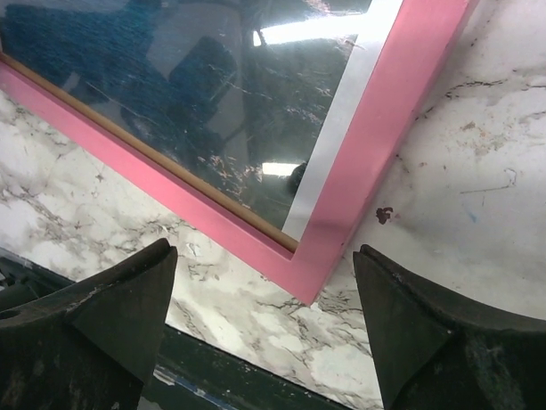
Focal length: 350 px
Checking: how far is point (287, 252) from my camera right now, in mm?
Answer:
191 mm
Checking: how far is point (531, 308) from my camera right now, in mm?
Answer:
145 mm
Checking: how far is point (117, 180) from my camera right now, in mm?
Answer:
271 mm
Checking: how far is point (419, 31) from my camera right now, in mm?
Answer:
119 mm
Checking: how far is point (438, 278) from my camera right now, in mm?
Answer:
162 mm
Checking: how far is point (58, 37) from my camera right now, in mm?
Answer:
232 mm
